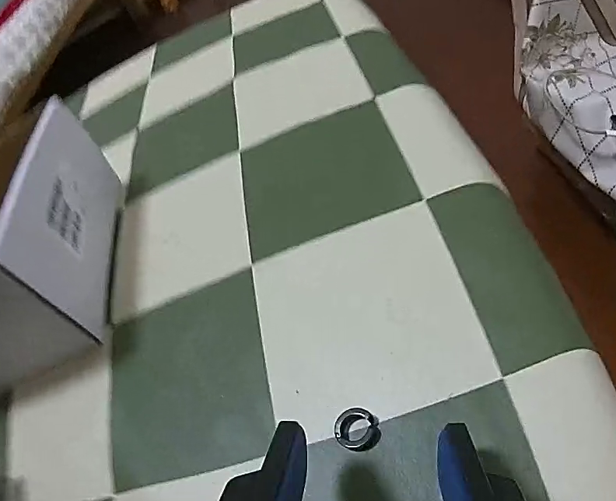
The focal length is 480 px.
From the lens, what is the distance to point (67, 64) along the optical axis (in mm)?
2016

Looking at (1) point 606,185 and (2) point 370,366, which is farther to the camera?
(1) point 606,185

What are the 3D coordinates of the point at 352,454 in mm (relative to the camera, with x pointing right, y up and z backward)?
(13, -61, -135)

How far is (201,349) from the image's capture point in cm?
17.9

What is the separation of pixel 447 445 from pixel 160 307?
0.14m

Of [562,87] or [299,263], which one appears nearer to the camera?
[299,263]

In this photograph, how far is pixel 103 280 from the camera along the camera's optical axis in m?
0.22

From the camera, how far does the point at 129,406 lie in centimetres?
17.6

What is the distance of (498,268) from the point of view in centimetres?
15.5

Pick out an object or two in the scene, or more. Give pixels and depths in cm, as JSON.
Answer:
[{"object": "floor", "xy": [588, 250], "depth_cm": 59.5}]

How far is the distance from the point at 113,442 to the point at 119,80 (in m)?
0.32

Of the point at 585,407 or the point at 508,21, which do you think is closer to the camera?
the point at 585,407

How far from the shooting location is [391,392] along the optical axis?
0.468 ft

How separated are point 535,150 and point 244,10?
22.36 inches

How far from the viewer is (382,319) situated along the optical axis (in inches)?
6.25

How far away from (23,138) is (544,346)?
275 mm

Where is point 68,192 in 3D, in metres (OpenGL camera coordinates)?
(-0.116, 0.031, -0.210)

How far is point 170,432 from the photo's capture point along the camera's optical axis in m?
0.16
